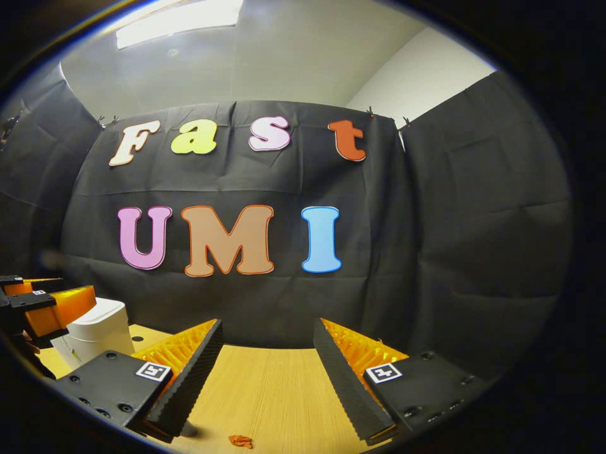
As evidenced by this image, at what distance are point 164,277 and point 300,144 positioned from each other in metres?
0.847

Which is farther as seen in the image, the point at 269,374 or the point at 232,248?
the point at 232,248

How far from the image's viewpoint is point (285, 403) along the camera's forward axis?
12.76 inches

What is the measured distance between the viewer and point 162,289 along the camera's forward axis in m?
0.628

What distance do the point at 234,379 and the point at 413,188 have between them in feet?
3.743

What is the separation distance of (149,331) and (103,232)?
0.540 meters

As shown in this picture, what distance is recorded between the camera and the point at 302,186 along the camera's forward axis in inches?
31.89

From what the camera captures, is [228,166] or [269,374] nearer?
[269,374]

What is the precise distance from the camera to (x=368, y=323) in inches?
29.24

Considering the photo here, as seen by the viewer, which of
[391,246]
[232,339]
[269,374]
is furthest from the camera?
[391,246]

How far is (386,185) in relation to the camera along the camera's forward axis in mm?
892

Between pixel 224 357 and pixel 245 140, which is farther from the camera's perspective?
pixel 245 140

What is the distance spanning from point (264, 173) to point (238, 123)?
378 millimetres

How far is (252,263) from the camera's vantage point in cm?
70.6

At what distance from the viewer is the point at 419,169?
917 mm

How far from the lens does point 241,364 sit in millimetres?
506

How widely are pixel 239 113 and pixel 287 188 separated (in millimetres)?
570

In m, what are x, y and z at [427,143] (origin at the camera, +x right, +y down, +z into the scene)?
(0.670, -0.506, 0.873)

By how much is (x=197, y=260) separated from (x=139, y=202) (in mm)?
409

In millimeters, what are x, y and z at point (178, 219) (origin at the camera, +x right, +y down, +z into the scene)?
(-467, -43, 694)

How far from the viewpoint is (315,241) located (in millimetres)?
764

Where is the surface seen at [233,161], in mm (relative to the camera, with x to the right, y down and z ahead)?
(-275, -321, 802)

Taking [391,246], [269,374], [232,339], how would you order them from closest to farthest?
[269,374] < [232,339] < [391,246]
